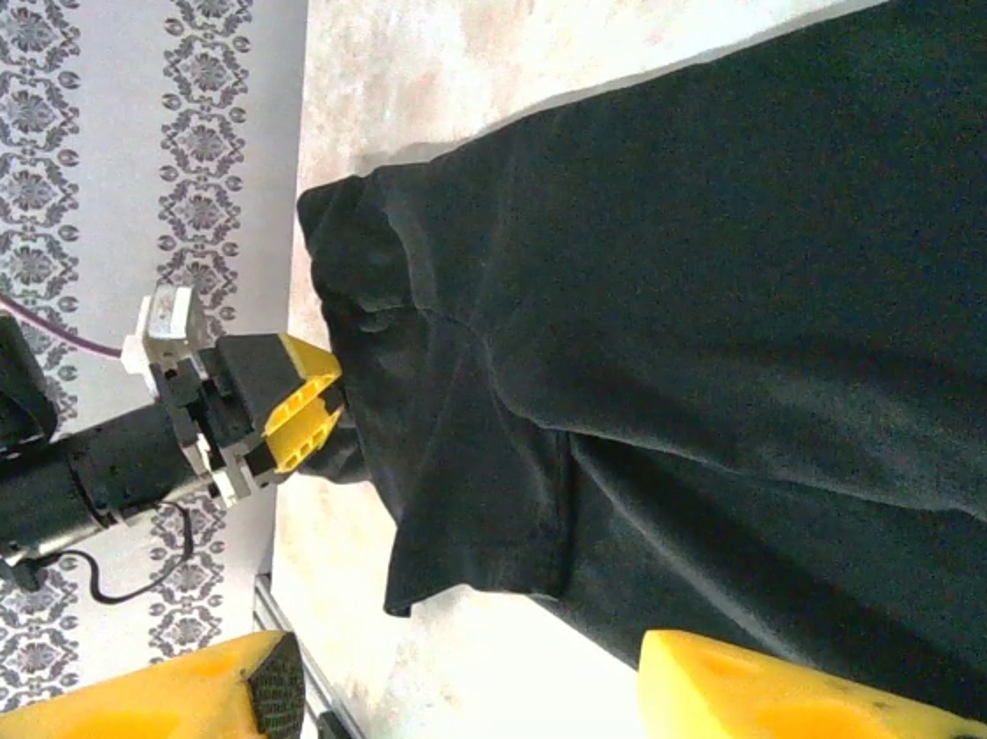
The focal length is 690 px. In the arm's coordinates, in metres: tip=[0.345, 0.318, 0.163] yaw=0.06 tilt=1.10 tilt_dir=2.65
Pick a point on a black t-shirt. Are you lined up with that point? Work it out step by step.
Black t-shirt: at (747, 292)
Spot straight below the gripper: (978, 554)
Offset right in the picture ≈ -0.061 m
Offset up in the picture ≈ 0.076 m
Picture right, in the arm's axes = (cos(yaw), sin(yaw)) = (cos(0.06), sin(0.06)) = (0.998, 0.060)
Picture up, in the arm's axes = (-sin(yaw), cos(yaw)) = (-0.060, 0.998)
Move = offset right × picture right + offset up × picture up = -0.061 × (0.998, 0.060) + 0.076 × (-0.060, 0.998) = (-0.065, 0.072) m
New position = tip + move = (0.345, 0.318) + (-0.065, 0.072) = (0.280, 0.390) m
Length of the move = √((-0.065)² + 0.072²) = 0.097 m
Lined up (within 0.02 m)? 0.097 ≥ 0.02, so no
